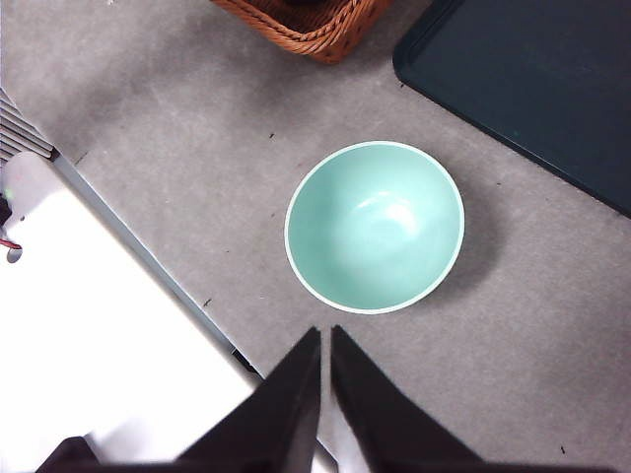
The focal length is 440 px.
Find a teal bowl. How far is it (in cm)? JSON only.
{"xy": [376, 219], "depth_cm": 34.5}
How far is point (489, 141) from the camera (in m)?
0.344
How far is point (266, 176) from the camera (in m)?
0.392
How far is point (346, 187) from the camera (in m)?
0.335
